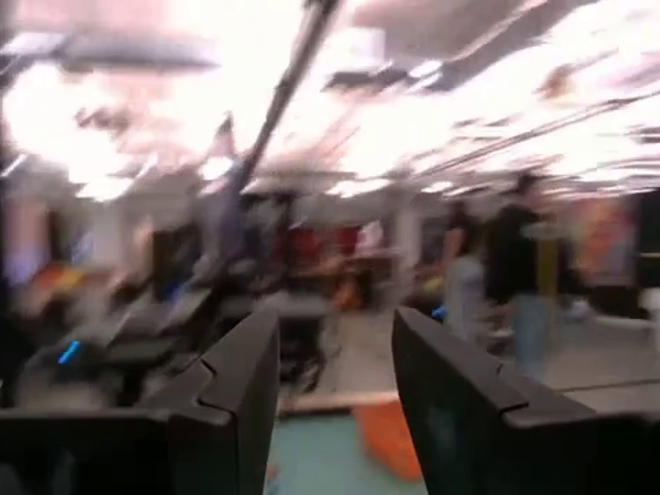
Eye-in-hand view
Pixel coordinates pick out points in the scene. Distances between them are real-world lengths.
Give an estimate of the distance between the spot at pixel column 374, row 160 and the spot at pixel column 124, row 184. Roughly is fine.
8 feet

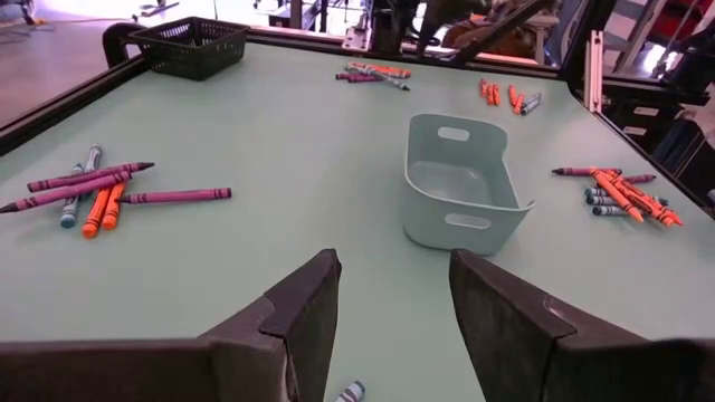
Give an estimate of the distance between the spot at pixel column 533, row 218 and the spot at pixel column 57, row 21. Roughly is fine.
13 feet

